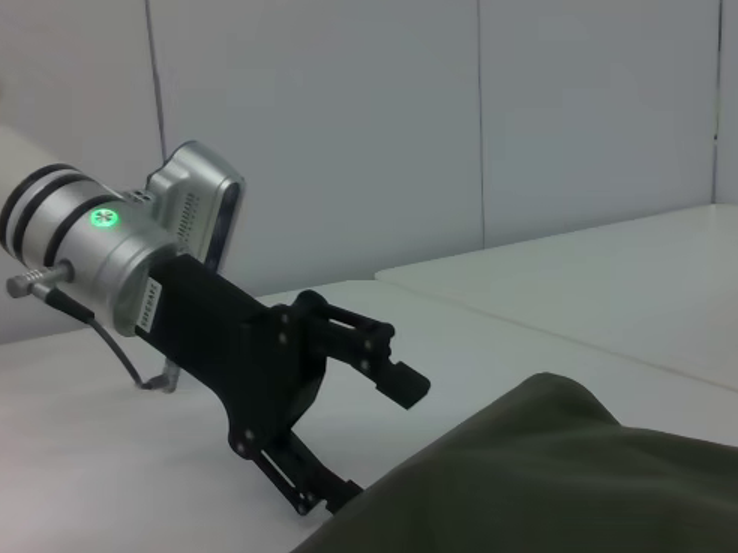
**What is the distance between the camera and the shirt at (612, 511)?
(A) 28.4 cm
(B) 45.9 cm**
(B) 45.9 cm

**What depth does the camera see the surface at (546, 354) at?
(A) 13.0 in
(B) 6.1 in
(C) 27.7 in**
(C) 27.7 in

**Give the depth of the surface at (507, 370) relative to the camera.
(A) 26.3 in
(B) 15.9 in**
(A) 26.3 in

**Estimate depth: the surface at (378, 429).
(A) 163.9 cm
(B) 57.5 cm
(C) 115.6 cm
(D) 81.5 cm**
(B) 57.5 cm

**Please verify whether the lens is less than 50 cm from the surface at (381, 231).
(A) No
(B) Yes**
(A) No

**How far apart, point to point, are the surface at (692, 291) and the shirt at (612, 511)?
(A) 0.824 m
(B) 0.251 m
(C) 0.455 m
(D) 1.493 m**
(C) 0.455 m

